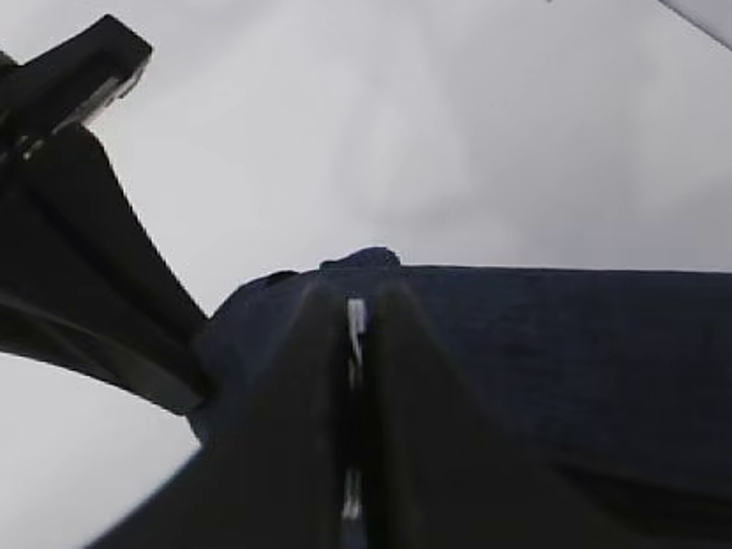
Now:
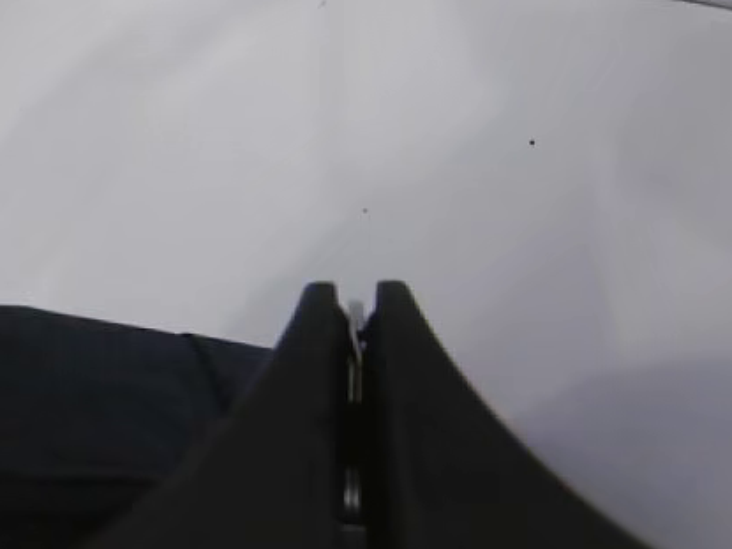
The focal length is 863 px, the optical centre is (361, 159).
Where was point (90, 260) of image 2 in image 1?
[275, 155]
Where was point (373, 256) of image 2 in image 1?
[572, 264]
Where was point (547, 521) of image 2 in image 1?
on the gripper
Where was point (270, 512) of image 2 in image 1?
on the gripper
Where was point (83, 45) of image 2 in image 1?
out of view
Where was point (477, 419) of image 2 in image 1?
on the gripper
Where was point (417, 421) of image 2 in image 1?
on the gripper
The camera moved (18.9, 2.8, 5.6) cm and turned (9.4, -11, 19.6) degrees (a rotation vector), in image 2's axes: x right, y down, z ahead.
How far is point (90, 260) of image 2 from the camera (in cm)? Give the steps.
Same point in image 1: (275, 155)
Lens distortion: small
Without the rotation = (275, 155) rotated by (-9.4, 11, -19.6) degrees = (466, 297)
Shift in x = 466 − 90 = 376 px
Pixels from centre = 466 − 361 = 105 px
Depth = (focal length × move right − pixels from centre × move ahead) / shift = (863 × 18.9 − 105 × 5.6) / 376 = (16310.7 − 588) / 376 = 15722.7 / 376 = 41.8 cm
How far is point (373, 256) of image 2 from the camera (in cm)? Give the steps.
Same point in image 1: (572, 264)
Lens distortion: small
Without the rotation = (572, 264) rotated by (-9.4, 11, -19.6) degrees = (816, 306)
Shift in x = 816 − 373 = 443 px
Pixels from centre = 816 − 361 = 455 px
Depth = (focal length × move right − pixels from centre × move ahead) / shift = (863 × 18.9 − 455 × 5.6) / 443 = (16310.7 − 2548) / 443 = 13762.7 / 443 = 31.1 cm
